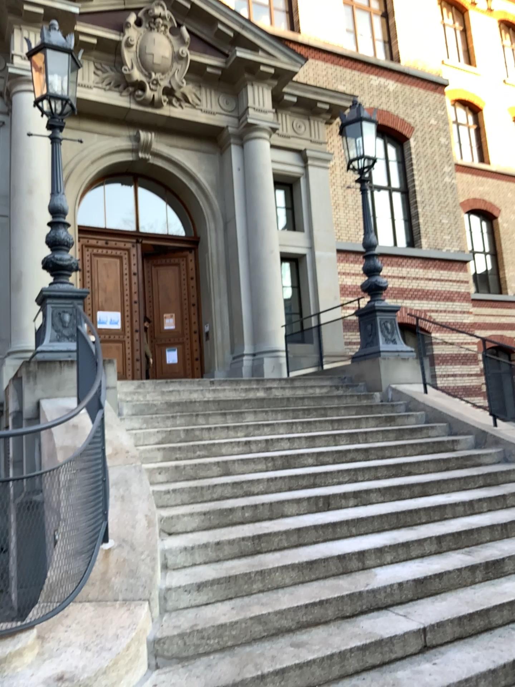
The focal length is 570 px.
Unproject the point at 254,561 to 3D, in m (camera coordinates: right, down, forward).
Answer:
(-0.01, 1.39, 3.53)

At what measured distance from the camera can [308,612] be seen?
319cm

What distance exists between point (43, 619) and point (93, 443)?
3.14ft

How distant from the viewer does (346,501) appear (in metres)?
4.54

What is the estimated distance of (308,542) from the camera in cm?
394

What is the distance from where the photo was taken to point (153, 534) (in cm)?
349

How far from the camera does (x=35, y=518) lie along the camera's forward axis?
267 cm

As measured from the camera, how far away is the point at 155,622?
9.66 ft

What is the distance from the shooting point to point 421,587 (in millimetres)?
3592

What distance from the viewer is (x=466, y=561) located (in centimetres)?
384

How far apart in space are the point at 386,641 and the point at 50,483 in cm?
195

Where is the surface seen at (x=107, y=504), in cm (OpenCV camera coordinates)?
(-97, 109, 371)

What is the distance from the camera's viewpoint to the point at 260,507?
4.30 m

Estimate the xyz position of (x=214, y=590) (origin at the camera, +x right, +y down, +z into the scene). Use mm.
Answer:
(-243, 1480, 3328)
